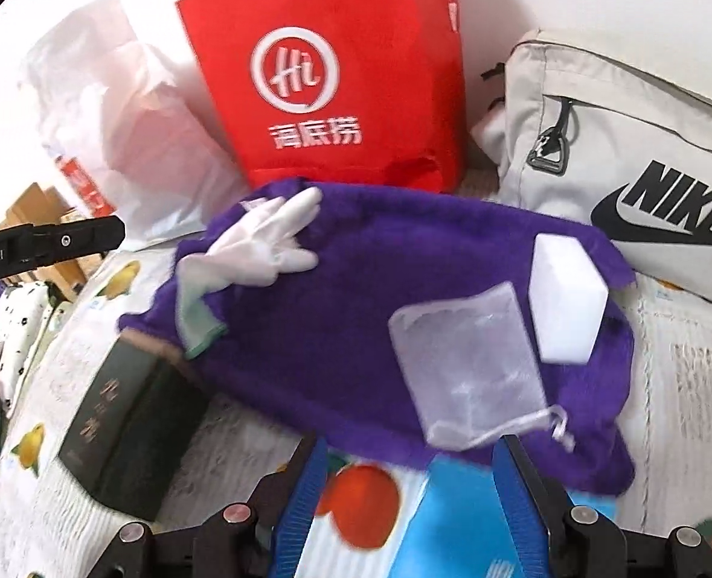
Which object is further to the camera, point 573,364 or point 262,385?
point 262,385

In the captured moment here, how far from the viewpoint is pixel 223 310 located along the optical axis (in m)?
0.31

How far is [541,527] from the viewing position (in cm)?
6.0

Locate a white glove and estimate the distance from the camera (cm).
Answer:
[264,245], 30.6 cm

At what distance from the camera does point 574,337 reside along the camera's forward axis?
180mm

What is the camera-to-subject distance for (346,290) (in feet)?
0.98

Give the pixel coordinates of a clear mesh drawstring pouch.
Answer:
[470,365]

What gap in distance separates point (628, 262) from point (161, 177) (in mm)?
463

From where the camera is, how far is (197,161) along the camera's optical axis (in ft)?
1.26

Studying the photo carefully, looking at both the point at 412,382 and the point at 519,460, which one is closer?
the point at 519,460

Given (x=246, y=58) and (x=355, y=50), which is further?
(x=246, y=58)

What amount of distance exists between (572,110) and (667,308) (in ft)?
0.58

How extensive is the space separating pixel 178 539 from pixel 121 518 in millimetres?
239

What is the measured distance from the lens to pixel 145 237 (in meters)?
0.41

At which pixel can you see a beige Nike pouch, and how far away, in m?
(663, 190), 0.196 m

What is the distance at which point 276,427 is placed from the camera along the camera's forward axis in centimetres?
23.6

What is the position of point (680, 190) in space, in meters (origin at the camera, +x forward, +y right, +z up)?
(0.188, 0.228, 0.085)

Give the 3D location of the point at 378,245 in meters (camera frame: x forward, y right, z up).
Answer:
(0.328, 0.020, 0.038)

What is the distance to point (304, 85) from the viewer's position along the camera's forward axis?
28.9 cm

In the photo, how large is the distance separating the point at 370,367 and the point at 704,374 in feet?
0.82

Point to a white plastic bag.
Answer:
[119, 118]

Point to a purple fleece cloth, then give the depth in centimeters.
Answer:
[343,329], 27.3 centimeters

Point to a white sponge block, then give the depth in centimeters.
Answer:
(566,305), 17.7 centimeters
